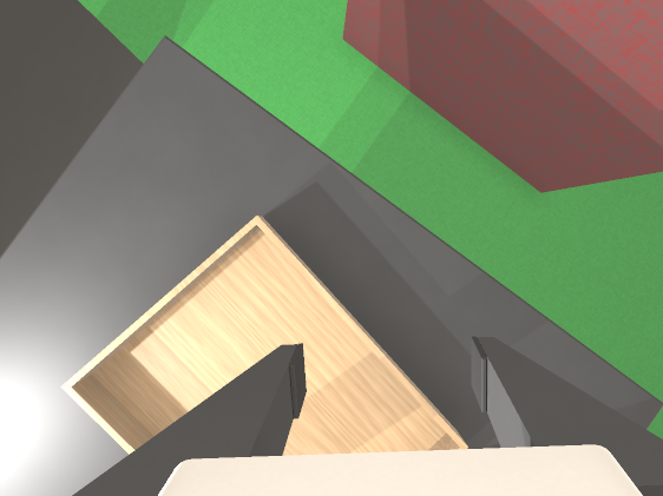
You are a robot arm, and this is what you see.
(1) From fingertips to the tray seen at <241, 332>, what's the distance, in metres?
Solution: 0.31 metres
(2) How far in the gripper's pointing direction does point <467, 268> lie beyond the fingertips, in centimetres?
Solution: 30 centimetres
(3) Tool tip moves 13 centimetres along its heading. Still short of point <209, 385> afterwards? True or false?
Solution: true
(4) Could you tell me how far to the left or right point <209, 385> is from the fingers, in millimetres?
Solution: left 143 millimetres
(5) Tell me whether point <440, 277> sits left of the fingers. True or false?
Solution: false
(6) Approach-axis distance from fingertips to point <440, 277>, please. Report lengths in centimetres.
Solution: 30 centimetres
